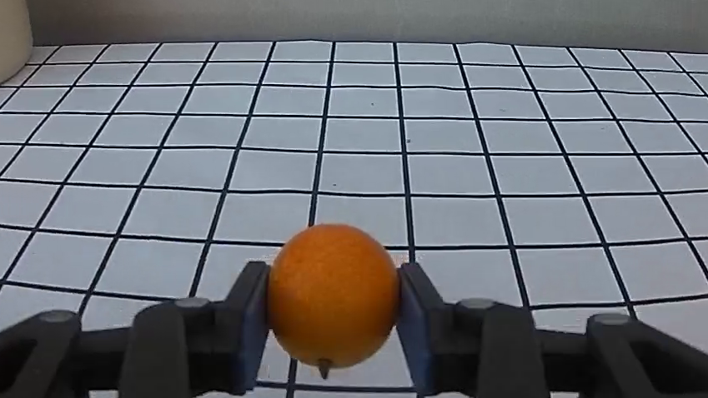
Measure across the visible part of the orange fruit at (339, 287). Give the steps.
True span ≈ 2.8 cm
Opposite edges: (282, 345), (382, 246)
Span in the image = √((382 − 282)² + (345 − 246)²) = 141 px
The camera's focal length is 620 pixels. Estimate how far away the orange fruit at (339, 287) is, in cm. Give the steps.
Depth = focal length × true span / span in the image = 620 × 2.8 / 141 = 12.3 cm
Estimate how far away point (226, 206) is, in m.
0.299
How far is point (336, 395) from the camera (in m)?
0.204
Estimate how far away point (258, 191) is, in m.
0.309
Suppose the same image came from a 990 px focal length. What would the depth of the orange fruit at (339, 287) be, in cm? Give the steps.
Depth = focal length × true span / span in the image = 990 × 2.8 / 141 = 19.7 cm
